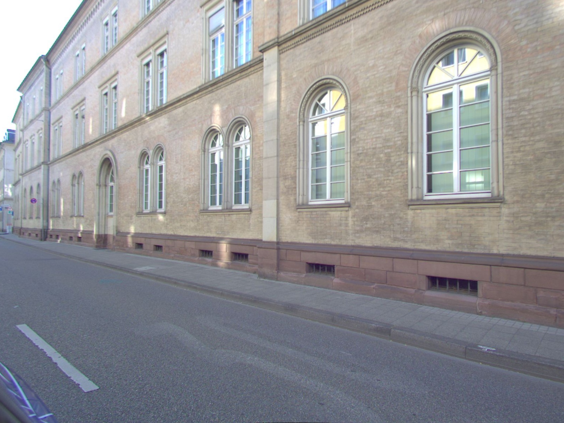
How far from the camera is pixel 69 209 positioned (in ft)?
78.4

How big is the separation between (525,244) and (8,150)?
220ft

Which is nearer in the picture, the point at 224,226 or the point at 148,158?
the point at 224,226

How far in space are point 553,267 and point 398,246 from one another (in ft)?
7.75

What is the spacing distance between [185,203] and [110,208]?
9455 mm

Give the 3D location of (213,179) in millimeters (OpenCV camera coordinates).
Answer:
(-2390, -1076, 12409)

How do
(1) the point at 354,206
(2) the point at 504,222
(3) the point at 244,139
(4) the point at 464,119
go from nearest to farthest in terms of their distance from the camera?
(2) the point at 504,222 → (4) the point at 464,119 → (1) the point at 354,206 → (3) the point at 244,139

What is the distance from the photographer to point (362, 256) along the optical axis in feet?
23.0

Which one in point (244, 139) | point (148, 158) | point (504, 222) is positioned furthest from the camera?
point (148, 158)

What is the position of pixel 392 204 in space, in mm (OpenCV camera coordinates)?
(2118, -131, 6639)

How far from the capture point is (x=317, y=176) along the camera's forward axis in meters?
8.84

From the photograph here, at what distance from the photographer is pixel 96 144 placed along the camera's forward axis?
66.2 feet

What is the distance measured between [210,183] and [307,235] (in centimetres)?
524

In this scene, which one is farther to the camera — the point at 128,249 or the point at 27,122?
the point at 27,122

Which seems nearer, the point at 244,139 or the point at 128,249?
the point at 244,139

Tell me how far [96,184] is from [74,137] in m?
6.27

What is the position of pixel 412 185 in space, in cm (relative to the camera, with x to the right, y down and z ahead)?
(239, -46, 633)

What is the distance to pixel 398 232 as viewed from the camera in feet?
21.5

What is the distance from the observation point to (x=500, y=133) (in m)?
5.30

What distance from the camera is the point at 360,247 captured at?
7099 mm

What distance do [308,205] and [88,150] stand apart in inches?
715

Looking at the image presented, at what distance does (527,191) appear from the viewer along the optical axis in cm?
506

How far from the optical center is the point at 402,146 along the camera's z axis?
6.49 meters
